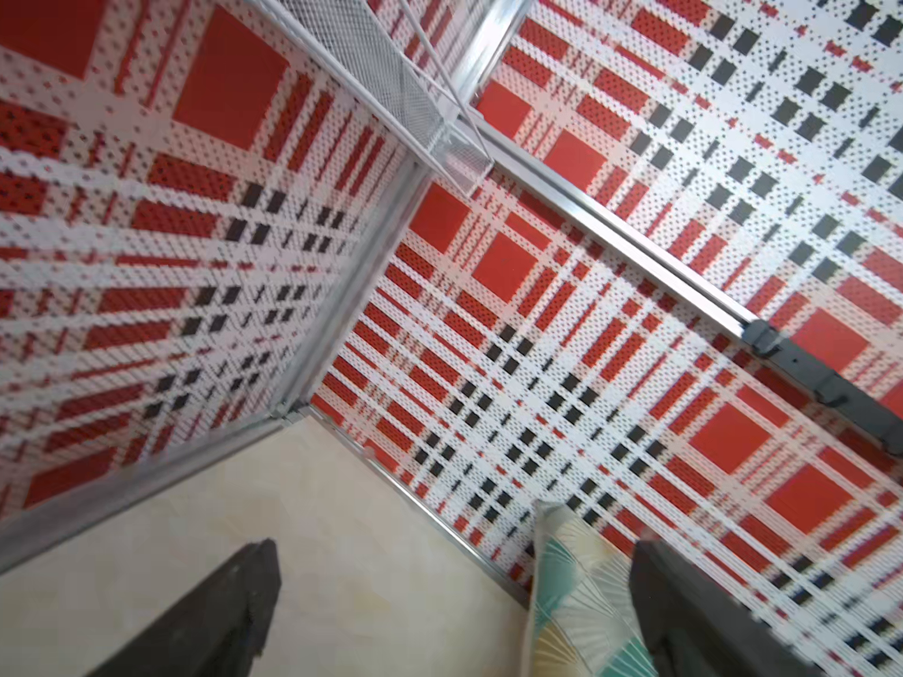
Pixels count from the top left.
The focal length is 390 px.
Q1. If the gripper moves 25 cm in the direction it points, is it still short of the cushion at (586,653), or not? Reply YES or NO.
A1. NO

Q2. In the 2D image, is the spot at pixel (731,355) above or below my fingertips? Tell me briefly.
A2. In the 2D image, the spot at pixel (731,355) is above the fingertips.

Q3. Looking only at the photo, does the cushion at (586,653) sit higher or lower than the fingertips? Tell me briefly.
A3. In the photo, the cushion at (586,653) appears lower than the fingertips.

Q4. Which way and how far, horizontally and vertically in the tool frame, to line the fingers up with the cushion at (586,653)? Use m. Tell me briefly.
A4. Move 0.121 m right and 0.301 m down.

